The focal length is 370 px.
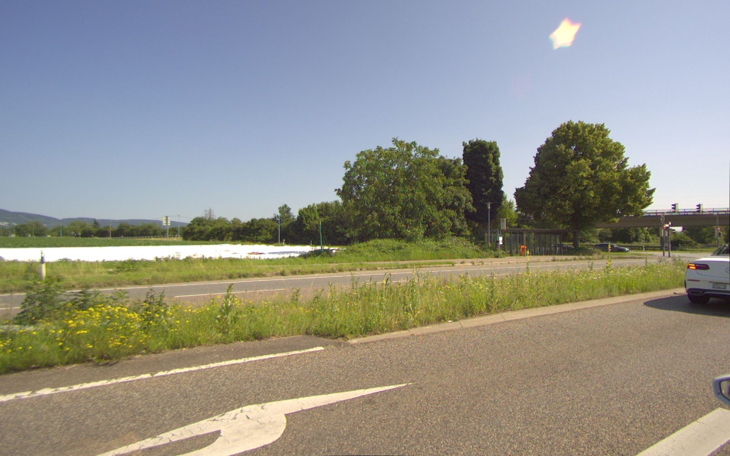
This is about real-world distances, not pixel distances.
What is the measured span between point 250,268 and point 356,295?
34.9 feet

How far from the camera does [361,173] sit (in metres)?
33.0

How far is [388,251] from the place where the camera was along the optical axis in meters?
27.4

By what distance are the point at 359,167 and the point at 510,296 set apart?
25625 mm

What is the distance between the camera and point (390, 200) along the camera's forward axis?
32.7 m

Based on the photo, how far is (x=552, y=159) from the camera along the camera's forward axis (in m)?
40.8

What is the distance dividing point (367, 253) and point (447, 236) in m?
13.0

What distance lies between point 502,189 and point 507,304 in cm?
4793

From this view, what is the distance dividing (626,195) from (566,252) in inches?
358

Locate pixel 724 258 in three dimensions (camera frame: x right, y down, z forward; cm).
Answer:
(716, 55, 751)

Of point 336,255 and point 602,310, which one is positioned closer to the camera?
point 602,310

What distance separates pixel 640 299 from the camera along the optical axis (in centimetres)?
824

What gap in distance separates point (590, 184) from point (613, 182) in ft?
6.34

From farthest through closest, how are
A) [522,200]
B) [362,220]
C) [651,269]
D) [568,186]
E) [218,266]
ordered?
[522,200], [568,186], [362,220], [218,266], [651,269]

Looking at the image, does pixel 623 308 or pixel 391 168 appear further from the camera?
pixel 391 168

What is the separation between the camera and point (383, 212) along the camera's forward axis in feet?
103

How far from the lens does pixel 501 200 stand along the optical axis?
50353mm

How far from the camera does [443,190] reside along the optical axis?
3456cm

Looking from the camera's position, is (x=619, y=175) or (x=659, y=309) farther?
(x=619, y=175)

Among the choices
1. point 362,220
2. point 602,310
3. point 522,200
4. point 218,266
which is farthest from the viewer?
point 522,200

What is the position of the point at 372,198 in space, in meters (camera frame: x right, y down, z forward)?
(0.48, -3.00, 35.76)

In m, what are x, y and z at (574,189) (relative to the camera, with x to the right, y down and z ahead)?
(21.66, -4.19, 39.17)

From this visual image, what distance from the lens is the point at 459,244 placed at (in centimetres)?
3314
